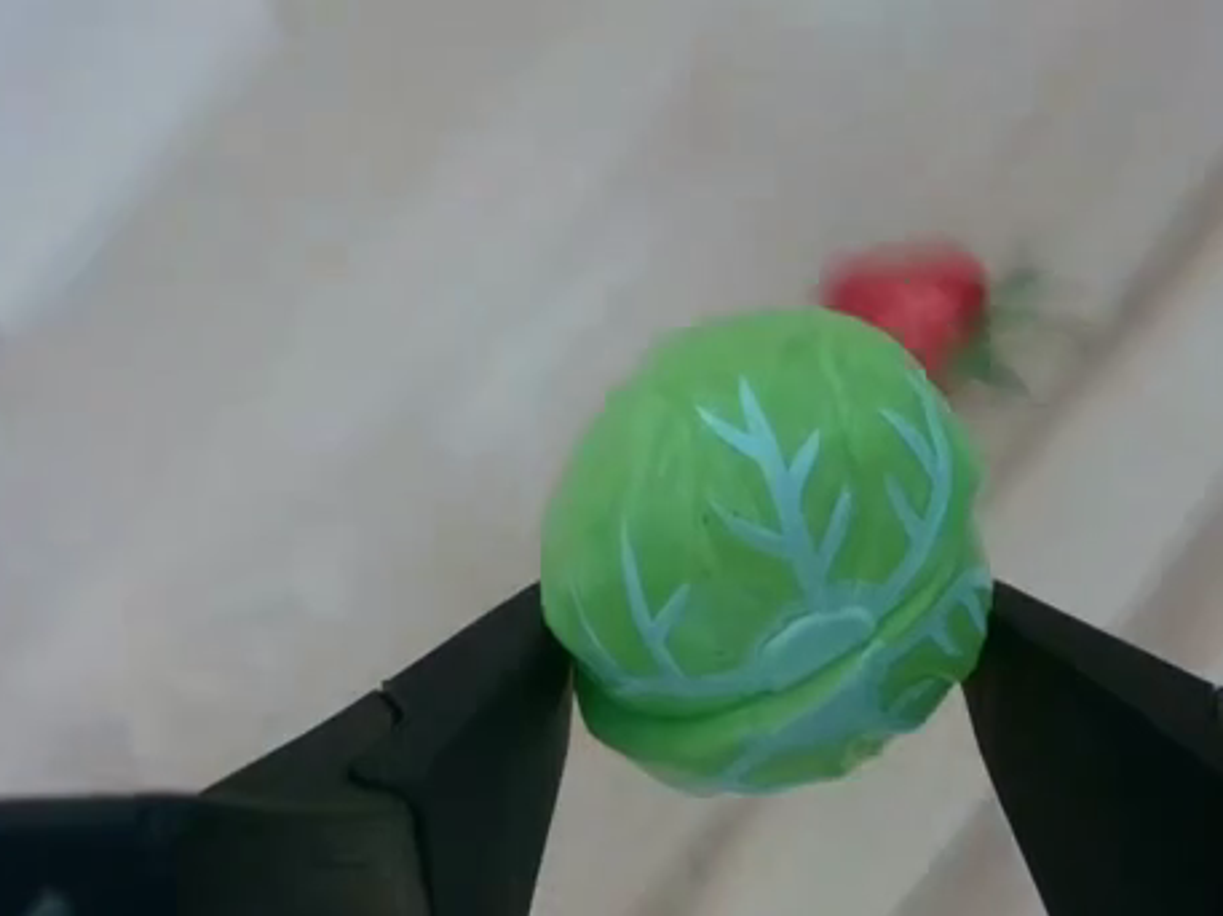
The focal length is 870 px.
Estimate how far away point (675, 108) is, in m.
0.197
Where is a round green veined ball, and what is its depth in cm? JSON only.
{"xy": [772, 587], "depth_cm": 8.0}
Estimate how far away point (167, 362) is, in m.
0.187
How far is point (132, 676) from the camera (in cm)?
18.6
